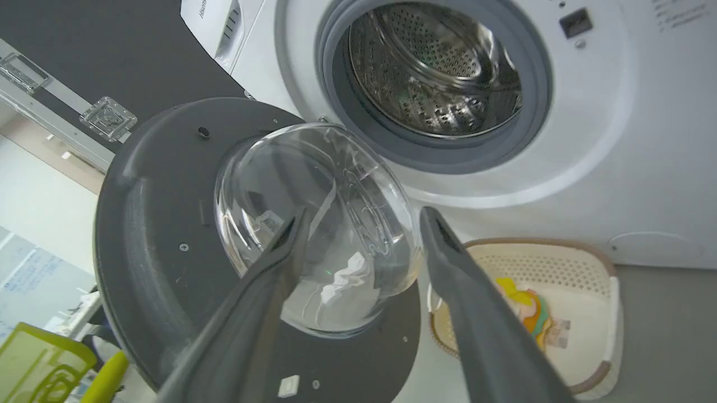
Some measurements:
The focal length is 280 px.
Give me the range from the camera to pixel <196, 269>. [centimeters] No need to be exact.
The camera is 25 centimeters from pixel <196, 269>.

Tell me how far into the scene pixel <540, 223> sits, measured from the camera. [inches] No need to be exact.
Close to 19 inches.

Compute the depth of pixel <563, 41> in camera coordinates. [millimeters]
265 millimeters.

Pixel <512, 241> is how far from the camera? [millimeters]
542 millimeters or so.

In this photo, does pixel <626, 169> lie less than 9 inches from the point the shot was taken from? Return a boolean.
false

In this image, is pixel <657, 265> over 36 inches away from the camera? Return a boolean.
false

